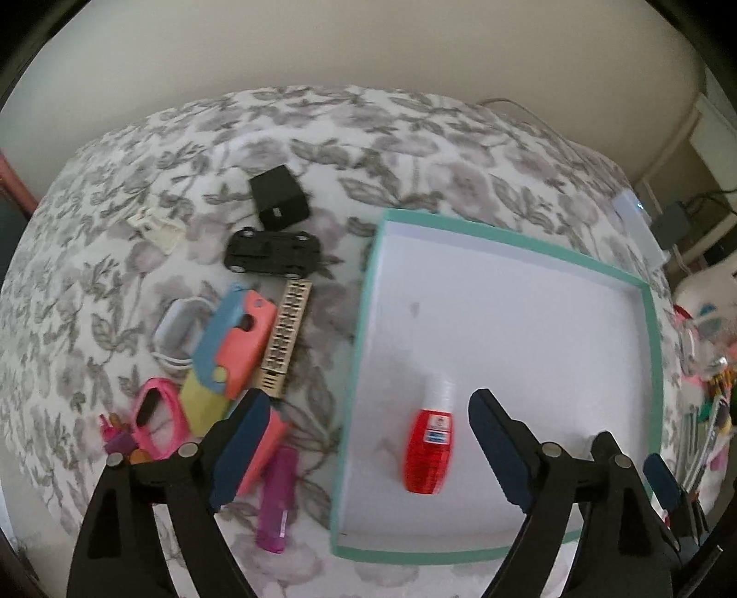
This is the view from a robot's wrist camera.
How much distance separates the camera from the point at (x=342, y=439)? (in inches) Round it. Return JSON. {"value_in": 6}
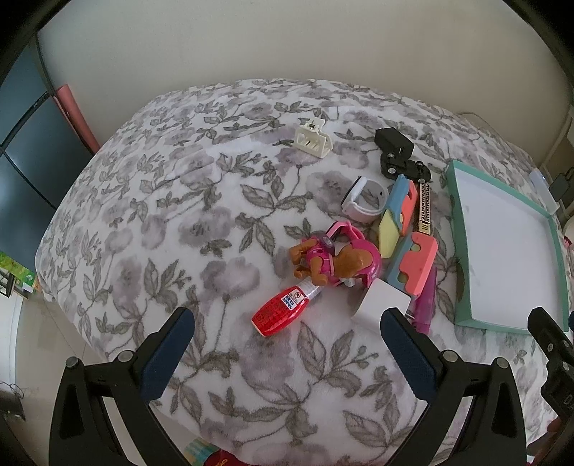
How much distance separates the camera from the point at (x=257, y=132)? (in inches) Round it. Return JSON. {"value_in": 13}
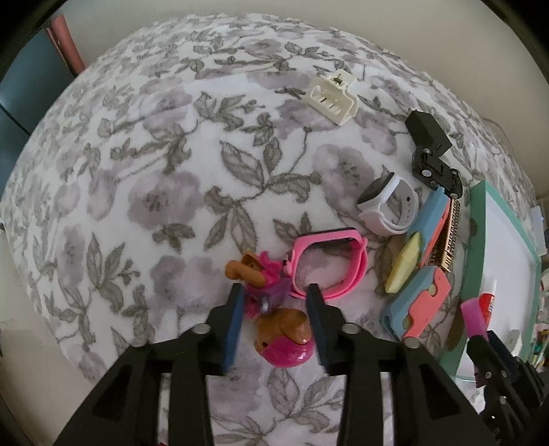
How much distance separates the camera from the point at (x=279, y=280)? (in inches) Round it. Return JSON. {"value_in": 5}
